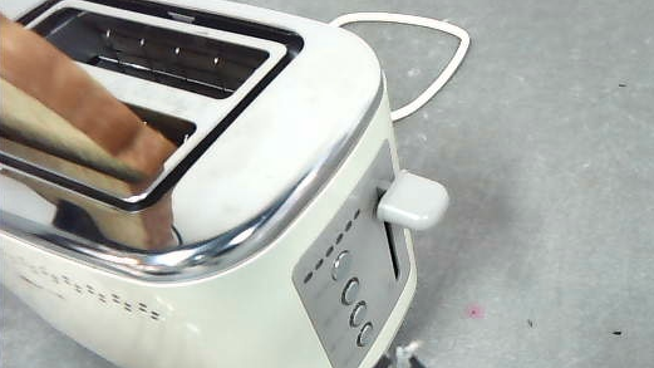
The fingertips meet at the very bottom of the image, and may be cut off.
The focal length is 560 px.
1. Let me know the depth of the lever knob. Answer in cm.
Around 26.7cm.
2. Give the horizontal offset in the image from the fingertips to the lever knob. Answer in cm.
I'd say 0.3cm to the right.
